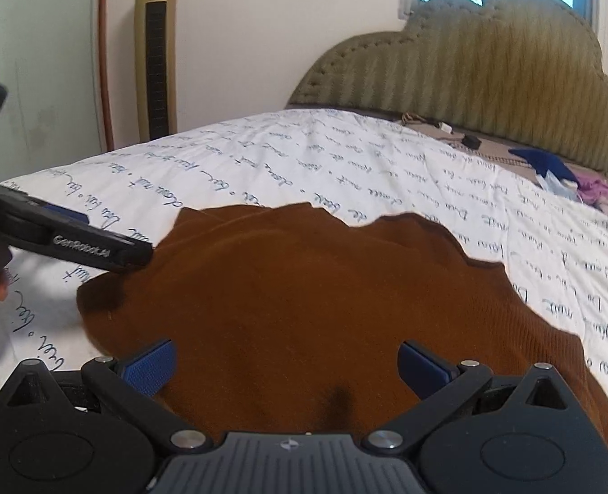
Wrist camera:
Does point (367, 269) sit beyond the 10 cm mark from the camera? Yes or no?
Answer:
Yes.
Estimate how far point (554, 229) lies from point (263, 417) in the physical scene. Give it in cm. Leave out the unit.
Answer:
51.3
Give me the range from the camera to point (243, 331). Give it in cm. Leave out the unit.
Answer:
21.8
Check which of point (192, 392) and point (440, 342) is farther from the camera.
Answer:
point (440, 342)
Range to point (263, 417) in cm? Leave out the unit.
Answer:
17.5
